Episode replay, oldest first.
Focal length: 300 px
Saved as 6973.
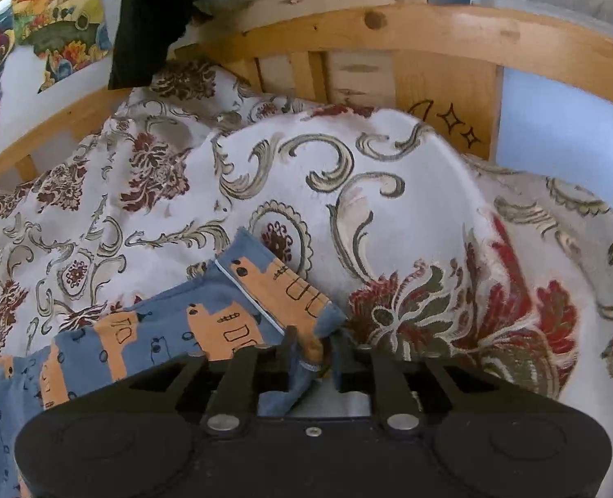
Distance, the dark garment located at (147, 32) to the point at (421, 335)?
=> 60.0 cm.
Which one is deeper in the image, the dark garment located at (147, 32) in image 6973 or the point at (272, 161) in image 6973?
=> The dark garment located at (147, 32) in image 6973.
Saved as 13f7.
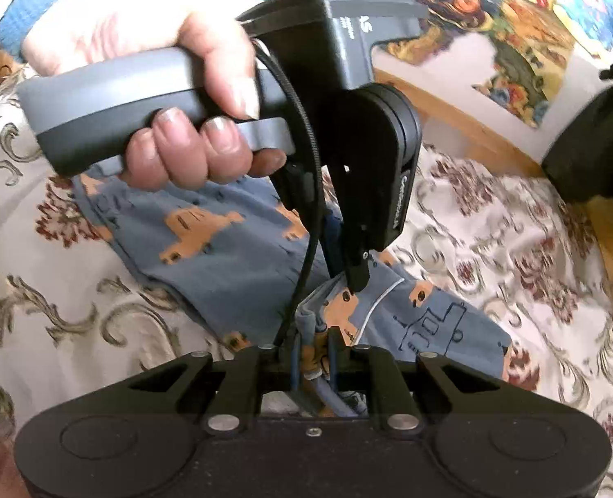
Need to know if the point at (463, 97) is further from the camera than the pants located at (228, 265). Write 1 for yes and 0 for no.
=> 1
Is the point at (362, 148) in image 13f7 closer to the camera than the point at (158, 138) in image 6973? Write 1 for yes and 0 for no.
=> 1
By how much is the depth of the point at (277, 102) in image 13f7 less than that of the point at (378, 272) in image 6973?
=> 3.8 cm.
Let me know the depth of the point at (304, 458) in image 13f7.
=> 4.4 cm.
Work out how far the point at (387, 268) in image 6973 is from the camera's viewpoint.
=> 16.2 cm.
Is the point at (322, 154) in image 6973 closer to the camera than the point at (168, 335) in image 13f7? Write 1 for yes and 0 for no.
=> 0
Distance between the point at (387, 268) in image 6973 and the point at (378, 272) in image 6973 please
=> 0.6 cm.
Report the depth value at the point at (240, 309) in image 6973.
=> 20.7 cm.
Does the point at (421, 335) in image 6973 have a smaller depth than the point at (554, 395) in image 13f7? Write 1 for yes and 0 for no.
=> 1
